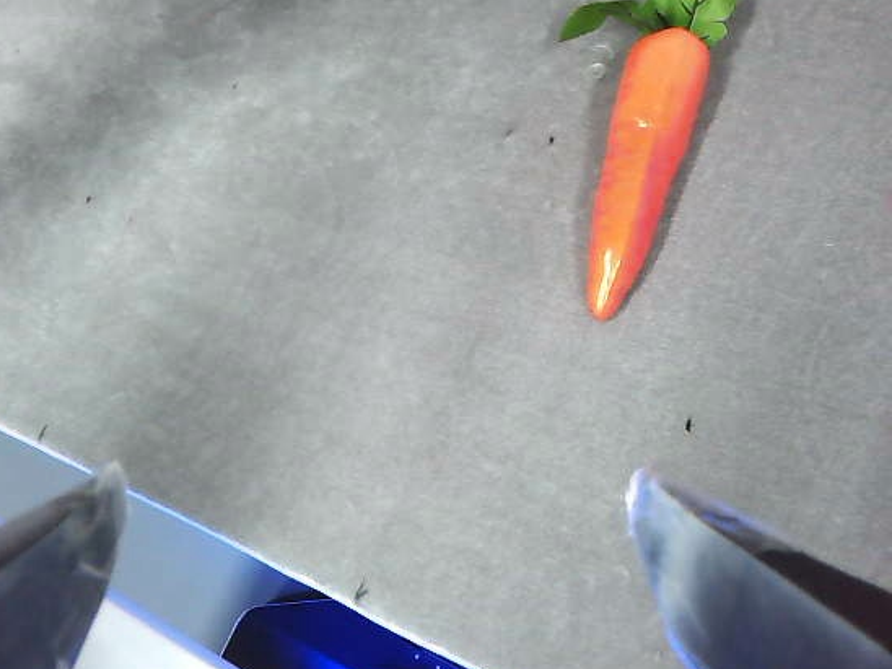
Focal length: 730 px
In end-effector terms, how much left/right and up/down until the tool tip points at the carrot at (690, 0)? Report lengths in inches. right: 5.8 and up: 3.9
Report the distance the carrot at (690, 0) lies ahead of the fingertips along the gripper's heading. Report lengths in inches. 10.7
